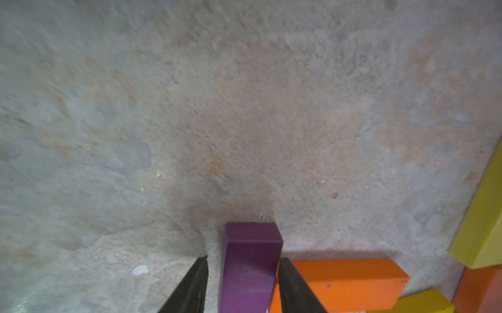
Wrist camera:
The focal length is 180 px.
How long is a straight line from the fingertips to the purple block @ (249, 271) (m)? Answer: 0.011 metres
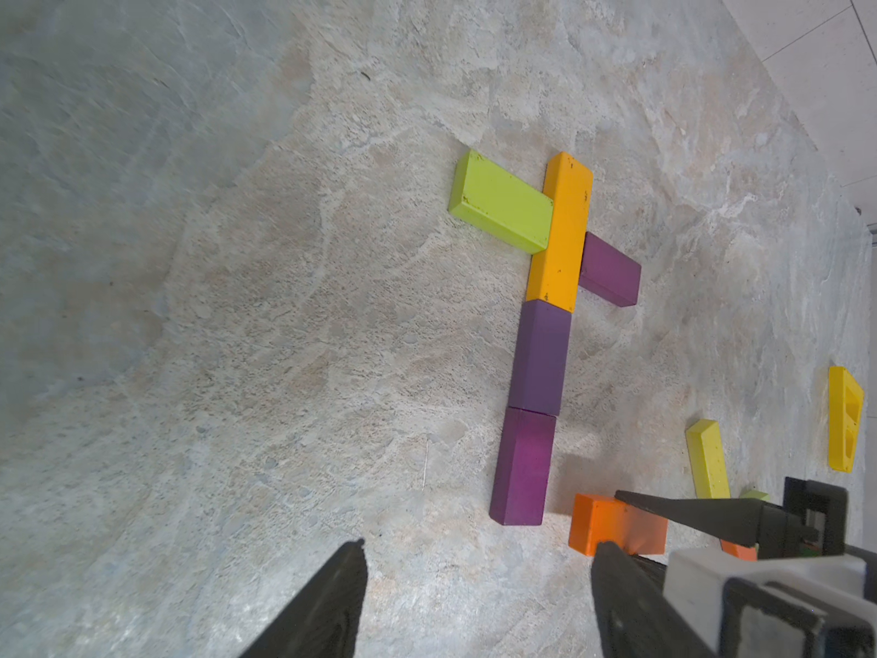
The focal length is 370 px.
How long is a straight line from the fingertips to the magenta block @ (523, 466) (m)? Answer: 0.109 metres
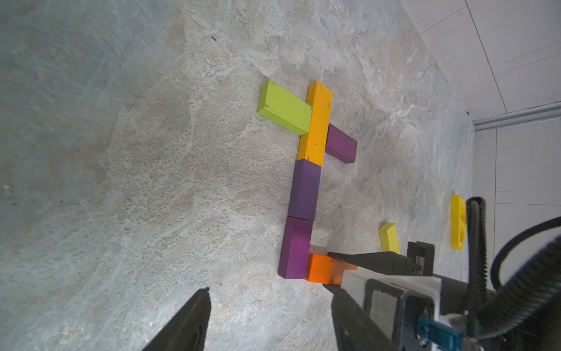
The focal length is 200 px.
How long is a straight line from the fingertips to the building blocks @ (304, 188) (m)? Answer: 0.132 metres
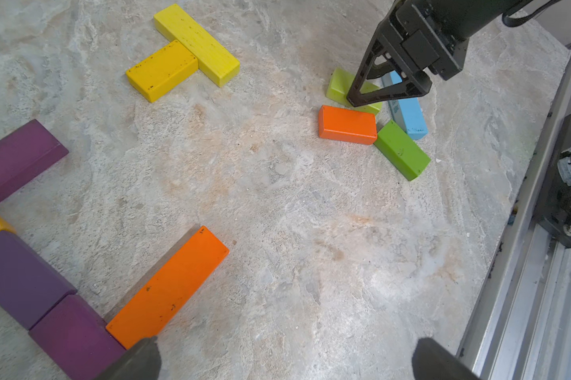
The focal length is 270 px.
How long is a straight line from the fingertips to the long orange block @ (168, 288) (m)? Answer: 0.124 metres
